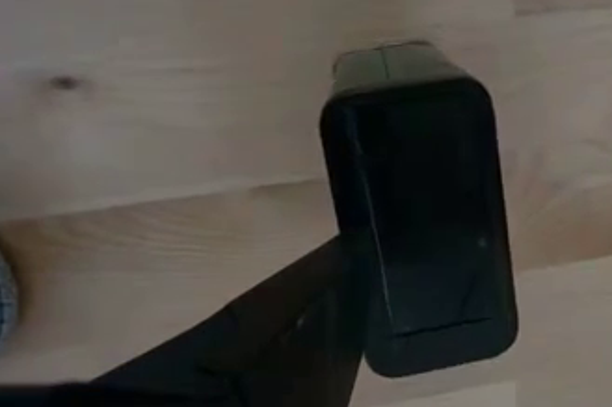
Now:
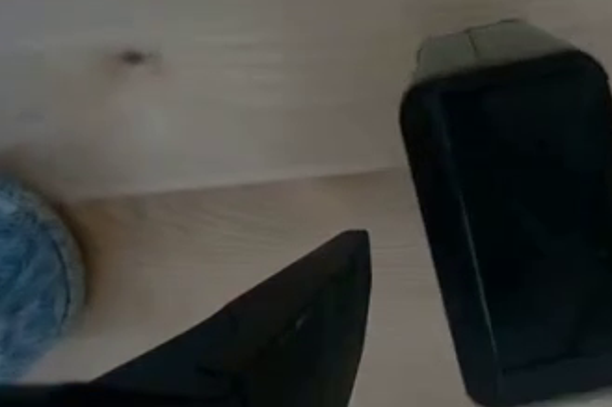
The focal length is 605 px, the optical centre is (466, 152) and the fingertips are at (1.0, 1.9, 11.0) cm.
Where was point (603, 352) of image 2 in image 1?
[485, 318]
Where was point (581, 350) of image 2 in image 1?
[466, 318]
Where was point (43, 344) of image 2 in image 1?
out of view
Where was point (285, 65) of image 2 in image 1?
[211, 88]
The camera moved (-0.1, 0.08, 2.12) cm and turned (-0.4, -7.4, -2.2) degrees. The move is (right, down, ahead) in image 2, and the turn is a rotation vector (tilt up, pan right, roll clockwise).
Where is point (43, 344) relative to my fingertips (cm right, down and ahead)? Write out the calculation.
Match in image 1: out of view, so can't triangulate
Depth ~ 15.4 cm
Right of the camera ~ -10.9 cm
Down from the camera ~ 5.0 cm
Offset = (right, down, depth) - fingertips = (-10.9, 5.0, 15.4) - (1.0, 1.9, 11.0) = (-11.9, 3.1, 4.4) cm
Between the fingers? no
